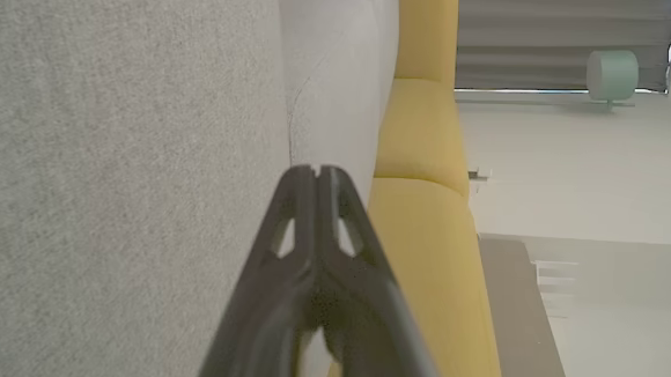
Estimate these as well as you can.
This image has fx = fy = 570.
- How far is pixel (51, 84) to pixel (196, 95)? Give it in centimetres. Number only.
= 9.5
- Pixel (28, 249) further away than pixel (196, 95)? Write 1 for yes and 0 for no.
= 0
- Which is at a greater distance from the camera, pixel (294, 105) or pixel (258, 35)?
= pixel (294, 105)
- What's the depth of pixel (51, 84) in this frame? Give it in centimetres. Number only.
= 16.0
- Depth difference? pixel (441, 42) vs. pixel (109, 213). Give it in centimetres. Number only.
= 264.0
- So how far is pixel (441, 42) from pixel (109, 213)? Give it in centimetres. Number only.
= 281.3
